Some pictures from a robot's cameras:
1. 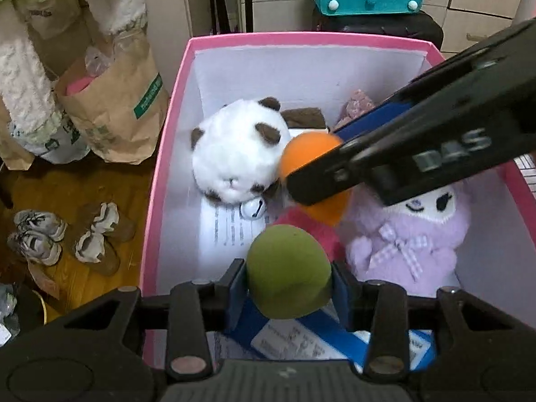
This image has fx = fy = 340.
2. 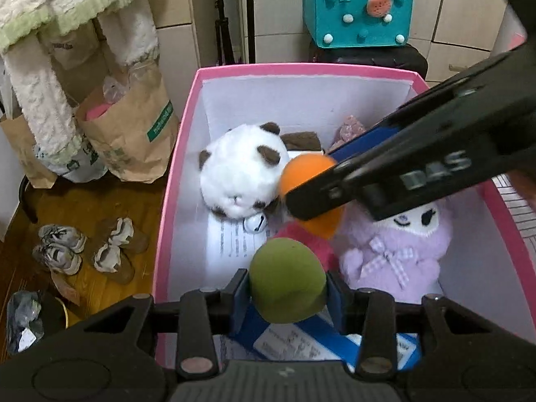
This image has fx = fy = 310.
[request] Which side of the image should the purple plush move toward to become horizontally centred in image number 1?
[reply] Left.
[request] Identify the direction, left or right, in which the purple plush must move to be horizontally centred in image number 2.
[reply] Left.
